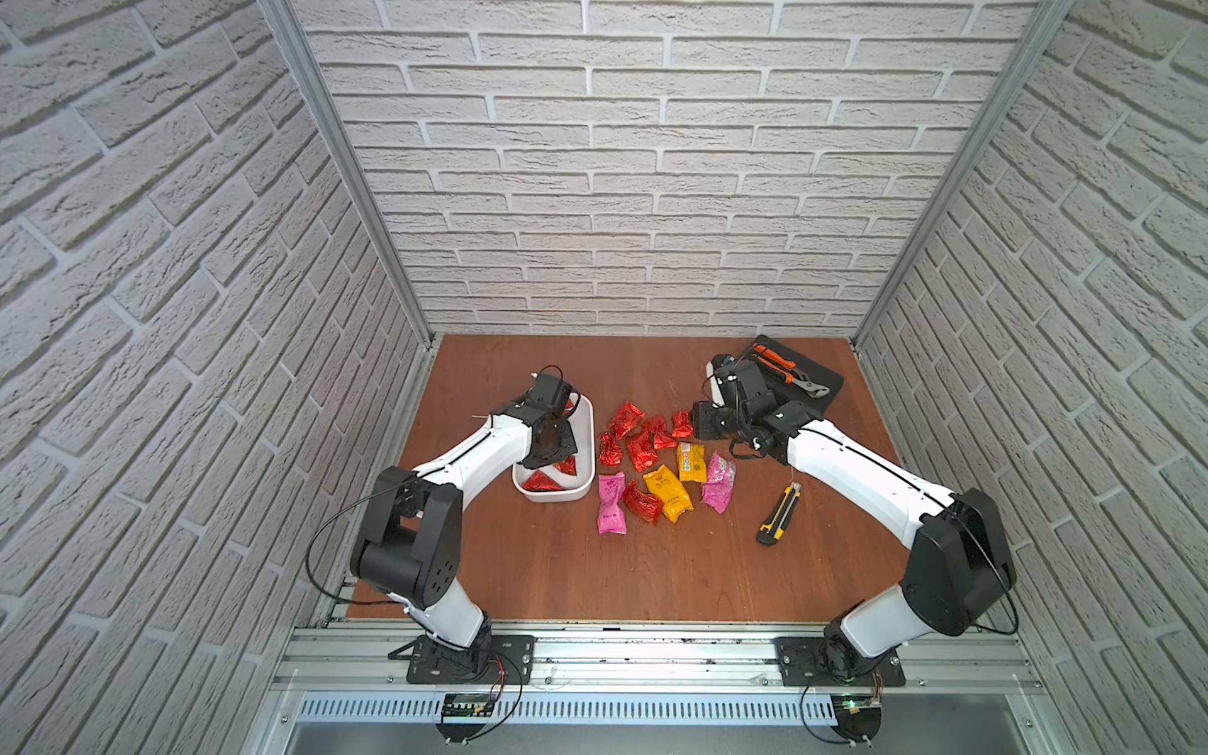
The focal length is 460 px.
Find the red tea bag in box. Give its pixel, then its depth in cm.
(626, 418), 103.6 cm
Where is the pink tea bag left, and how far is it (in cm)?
(611, 513), 87.4 cm
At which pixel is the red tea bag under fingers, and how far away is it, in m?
(656, 426), 1.021 m
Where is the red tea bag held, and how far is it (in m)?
(609, 454), 0.979 m
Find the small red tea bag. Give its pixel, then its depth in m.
(649, 508), 0.892 m
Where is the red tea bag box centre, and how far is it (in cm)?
(640, 447), 98.7 cm
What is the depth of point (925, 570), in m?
0.452
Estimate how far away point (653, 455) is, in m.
0.976
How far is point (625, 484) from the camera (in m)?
0.923
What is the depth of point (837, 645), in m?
0.665
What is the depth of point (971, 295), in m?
0.880
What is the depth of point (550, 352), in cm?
120.8
